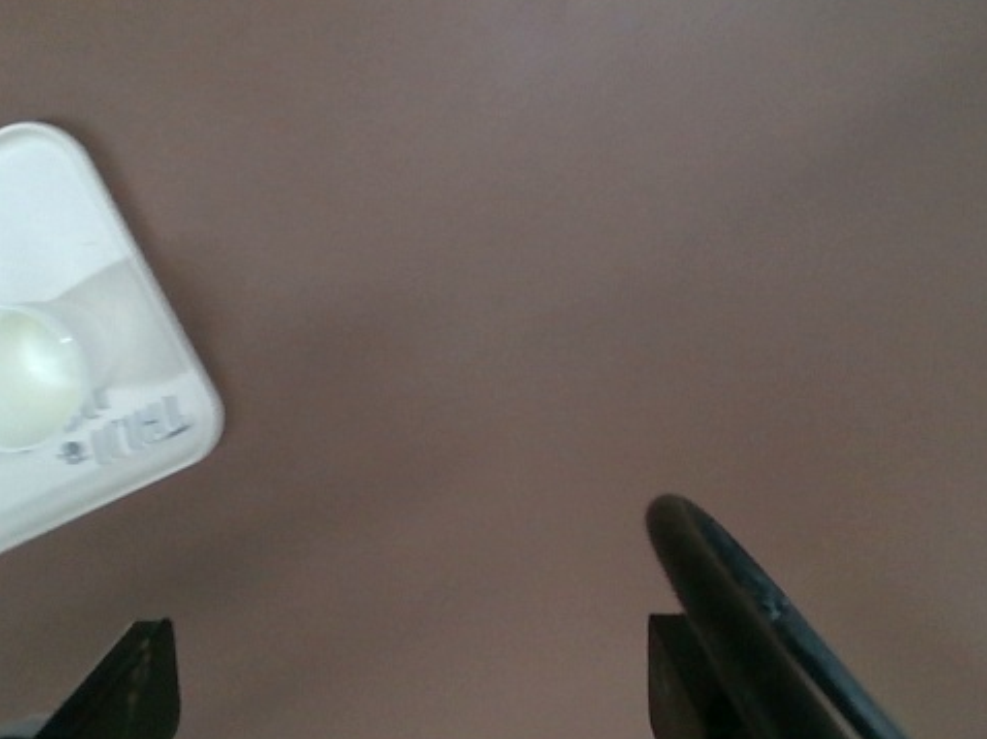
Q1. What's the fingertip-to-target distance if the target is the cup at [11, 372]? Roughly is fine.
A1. It's 41 centimetres.

